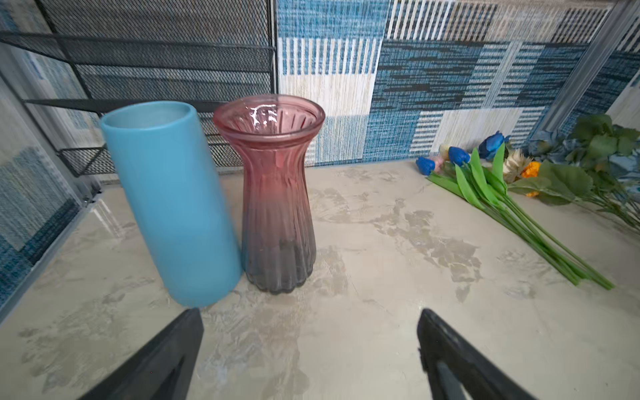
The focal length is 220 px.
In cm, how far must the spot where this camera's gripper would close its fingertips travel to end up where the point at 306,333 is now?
20.3

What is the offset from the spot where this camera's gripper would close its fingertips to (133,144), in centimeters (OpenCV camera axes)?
(-13.1, -8.5, 7.5)

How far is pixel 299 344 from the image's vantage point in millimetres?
258

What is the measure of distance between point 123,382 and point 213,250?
20.6 centimetres

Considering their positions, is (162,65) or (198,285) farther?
(162,65)

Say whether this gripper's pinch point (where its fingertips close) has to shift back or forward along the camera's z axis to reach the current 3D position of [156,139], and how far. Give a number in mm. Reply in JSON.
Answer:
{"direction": "forward", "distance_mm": 80}

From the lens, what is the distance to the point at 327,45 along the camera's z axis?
1.466 ft

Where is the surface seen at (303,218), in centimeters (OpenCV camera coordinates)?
(-0.5, 2.8, 26.0)

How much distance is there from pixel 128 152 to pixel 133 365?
15.8 cm

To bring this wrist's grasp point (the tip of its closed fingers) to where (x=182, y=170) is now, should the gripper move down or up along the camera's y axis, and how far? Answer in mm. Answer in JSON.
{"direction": "up", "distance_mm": 69}

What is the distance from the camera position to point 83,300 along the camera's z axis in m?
0.29

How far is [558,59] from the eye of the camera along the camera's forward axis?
561 millimetres

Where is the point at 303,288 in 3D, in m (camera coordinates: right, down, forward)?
(-0.006, 0.123, 0.310)

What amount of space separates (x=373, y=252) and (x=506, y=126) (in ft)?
2.02

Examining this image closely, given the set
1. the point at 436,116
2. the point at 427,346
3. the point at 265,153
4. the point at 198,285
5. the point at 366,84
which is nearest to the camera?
the point at 427,346

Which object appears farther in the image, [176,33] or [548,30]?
[548,30]

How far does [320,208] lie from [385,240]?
0.13m

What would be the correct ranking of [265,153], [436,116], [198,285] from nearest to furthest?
[265,153]
[198,285]
[436,116]

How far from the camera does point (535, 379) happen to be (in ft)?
0.78

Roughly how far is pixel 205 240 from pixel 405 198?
1.279ft

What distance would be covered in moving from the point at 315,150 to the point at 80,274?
18.47 inches

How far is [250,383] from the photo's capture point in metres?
0.23

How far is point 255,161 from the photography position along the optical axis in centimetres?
19.5

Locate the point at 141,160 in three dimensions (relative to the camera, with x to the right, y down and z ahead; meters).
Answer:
(-0.131, -0.024, 0.176)

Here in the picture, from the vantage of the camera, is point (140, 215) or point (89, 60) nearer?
point (140, 215)

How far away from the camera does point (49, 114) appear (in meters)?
0.40

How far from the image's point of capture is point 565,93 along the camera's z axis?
608 mm
